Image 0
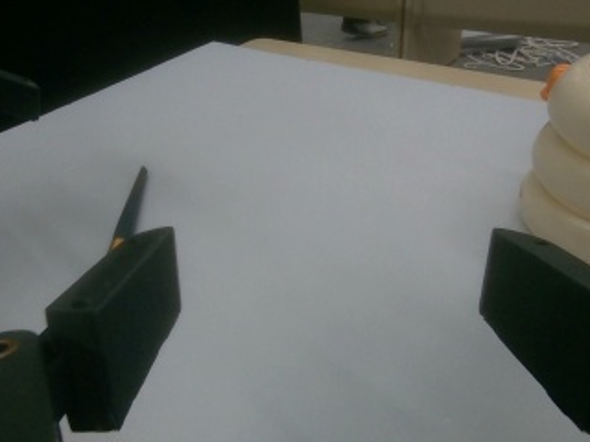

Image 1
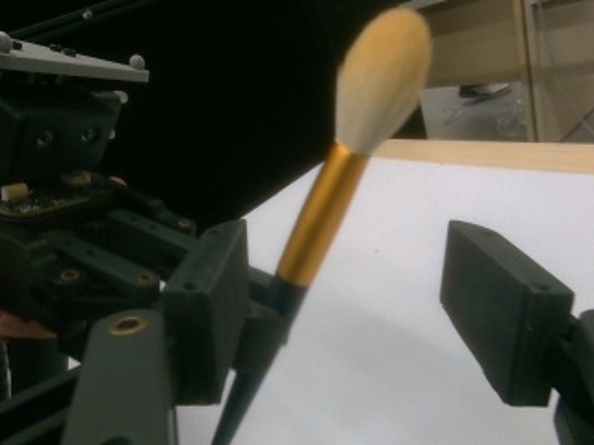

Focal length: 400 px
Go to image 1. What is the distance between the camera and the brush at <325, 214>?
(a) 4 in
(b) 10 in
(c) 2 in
a
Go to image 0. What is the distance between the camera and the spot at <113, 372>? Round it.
3 in
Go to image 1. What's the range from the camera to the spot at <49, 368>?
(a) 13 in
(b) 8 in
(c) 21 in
b
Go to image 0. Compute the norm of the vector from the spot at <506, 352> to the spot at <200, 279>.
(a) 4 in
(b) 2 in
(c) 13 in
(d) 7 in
d
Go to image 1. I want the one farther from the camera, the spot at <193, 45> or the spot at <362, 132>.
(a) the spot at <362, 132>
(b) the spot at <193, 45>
b
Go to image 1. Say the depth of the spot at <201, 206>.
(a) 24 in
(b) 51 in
b
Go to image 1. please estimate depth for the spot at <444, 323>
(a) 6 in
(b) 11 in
b
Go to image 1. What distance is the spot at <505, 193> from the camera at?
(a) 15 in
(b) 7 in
a
